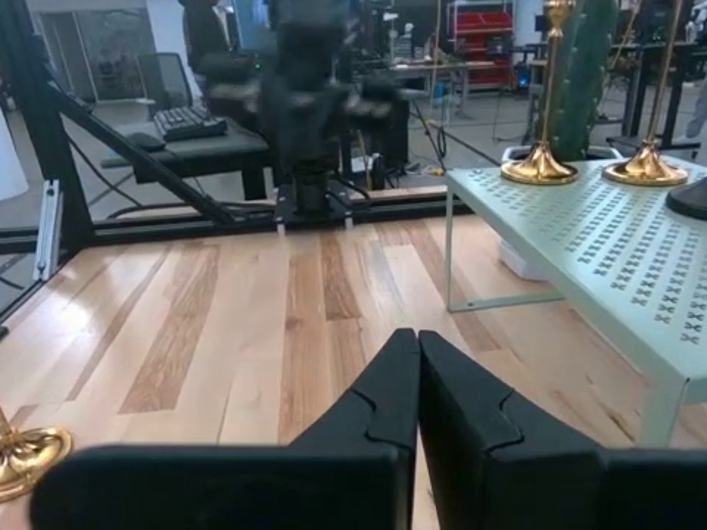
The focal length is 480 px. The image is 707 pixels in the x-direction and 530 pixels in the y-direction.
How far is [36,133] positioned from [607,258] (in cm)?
72.7

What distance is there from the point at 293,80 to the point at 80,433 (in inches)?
13.45

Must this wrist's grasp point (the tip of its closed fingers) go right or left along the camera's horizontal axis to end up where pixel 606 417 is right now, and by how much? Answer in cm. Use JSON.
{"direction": "right", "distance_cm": 17.8}

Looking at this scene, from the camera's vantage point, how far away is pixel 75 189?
715 millimetres

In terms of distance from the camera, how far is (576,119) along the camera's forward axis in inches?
20.04

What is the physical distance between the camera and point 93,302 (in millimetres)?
579

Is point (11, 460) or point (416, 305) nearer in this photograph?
point (11, 460)

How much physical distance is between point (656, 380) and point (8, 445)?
0.415 m

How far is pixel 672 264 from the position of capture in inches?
9.88

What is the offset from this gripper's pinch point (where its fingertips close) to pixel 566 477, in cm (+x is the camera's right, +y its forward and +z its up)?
(0.3, -7.0, 0.2)

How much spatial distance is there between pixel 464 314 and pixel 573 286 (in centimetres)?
26.9

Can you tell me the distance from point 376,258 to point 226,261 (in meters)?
0.206

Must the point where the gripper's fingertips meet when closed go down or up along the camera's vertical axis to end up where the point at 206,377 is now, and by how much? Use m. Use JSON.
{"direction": "down", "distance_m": 0.081}

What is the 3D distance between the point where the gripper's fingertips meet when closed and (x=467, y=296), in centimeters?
44.5

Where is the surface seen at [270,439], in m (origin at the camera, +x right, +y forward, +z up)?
(-0.062, 0.361, -0.130)

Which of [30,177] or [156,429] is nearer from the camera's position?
[156,429]

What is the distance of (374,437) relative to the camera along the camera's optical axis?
6.1 centimetres

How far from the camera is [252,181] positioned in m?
1.147

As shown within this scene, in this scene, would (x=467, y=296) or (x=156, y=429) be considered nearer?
(x=156, y=429)

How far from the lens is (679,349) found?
17.9 centimetres

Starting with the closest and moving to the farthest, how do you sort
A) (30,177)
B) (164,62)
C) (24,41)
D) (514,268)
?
(514,268) < (24,41) < (30,177) < (164,62)

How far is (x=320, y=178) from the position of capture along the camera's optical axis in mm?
759

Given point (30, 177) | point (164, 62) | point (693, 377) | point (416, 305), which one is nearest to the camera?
point (693, 377)

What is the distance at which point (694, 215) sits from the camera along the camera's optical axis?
312 millimetres

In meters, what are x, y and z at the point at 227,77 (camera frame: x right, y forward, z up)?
(-0.118, 0.457, 0.176)

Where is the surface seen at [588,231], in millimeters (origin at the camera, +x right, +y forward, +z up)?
(150, 301, 21)
